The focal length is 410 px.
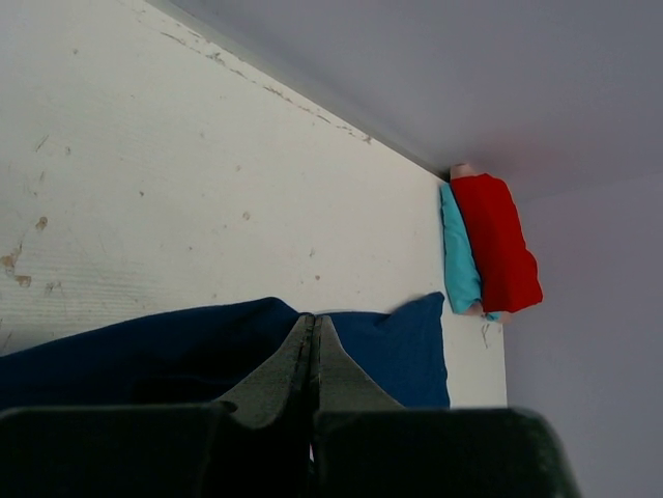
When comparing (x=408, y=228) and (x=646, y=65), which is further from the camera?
(x=408, y=228)

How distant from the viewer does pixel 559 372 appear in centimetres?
77.8

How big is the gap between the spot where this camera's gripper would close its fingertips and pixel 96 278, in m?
0.208

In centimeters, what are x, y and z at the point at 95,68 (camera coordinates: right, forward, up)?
(-18.0, 29.7, 13.6)

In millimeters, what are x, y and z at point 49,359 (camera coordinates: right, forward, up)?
(-176, 243, -65)

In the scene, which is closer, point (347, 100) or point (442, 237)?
point (347, 100)

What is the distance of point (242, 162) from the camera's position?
1.268 feet

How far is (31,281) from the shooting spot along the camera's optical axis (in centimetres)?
25.2

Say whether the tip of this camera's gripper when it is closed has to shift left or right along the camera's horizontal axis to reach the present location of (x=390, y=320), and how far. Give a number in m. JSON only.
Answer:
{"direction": "right", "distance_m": 0.074}

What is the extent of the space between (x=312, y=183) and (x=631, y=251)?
63.7 cm

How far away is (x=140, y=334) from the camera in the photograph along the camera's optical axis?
0.875 ft

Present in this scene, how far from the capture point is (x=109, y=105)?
0.301 m

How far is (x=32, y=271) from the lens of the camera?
0.253 metres

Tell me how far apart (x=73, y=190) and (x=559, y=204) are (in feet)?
2.778

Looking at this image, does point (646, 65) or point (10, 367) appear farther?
point (646, 65)

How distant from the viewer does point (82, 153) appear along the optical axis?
0.283 meters

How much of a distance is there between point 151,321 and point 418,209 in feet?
1.462

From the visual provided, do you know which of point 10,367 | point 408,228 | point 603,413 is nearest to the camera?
point 10,367

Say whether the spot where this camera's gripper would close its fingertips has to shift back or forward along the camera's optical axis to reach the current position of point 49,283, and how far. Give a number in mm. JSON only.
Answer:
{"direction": "forward", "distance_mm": 111}

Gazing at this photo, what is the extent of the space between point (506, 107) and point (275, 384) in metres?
0.540

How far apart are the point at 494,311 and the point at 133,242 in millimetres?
539

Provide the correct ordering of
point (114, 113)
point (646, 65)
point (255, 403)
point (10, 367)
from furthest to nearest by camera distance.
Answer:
1. point (646, 65)
2. point (114, 113)
3. point (10, 367)
4. point (255, 403)

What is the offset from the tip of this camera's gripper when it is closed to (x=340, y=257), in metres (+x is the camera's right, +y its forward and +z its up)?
(0.011, 0.325, 0.018)

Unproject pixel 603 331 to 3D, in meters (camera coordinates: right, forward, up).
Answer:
(0.493, 0.742, -0.147)

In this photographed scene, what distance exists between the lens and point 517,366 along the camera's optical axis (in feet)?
2.727

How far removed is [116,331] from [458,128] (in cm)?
50.6

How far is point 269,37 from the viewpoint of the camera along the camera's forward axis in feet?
1.325
